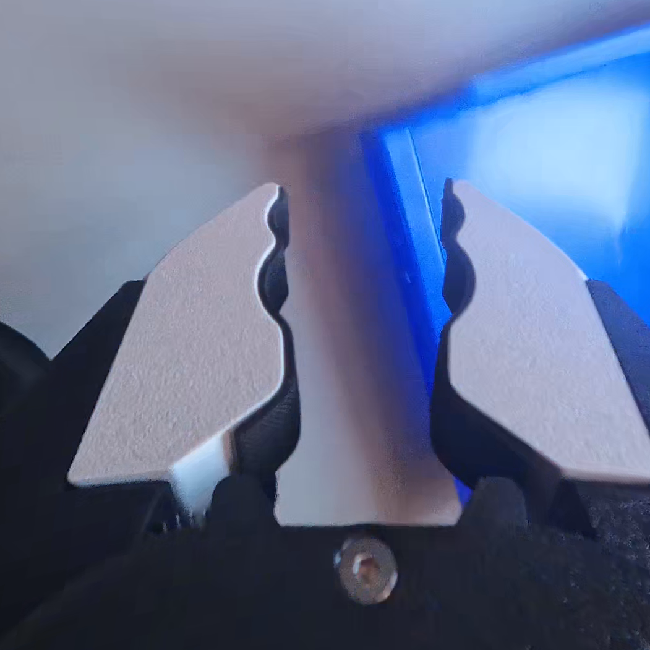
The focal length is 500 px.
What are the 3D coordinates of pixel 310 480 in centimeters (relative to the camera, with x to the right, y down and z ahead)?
(-0.6, 7.8, 29.2)

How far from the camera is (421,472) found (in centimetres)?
30.8

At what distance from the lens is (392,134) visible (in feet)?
0.599

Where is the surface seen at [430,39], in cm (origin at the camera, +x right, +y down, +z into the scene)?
(5.3, -14.4, 22.3)

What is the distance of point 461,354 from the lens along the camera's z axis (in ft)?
0.259

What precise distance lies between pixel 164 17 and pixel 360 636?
22.9 cm

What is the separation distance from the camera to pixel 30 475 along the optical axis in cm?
7.0

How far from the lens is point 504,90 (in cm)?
14.4

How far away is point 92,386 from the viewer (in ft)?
0.261

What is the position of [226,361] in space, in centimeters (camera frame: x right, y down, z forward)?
(-1.5, 0.4, 8.1)

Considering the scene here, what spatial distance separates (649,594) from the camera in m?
0.052

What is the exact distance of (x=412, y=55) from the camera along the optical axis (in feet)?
0.737

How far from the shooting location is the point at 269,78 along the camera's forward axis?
215 millimetres
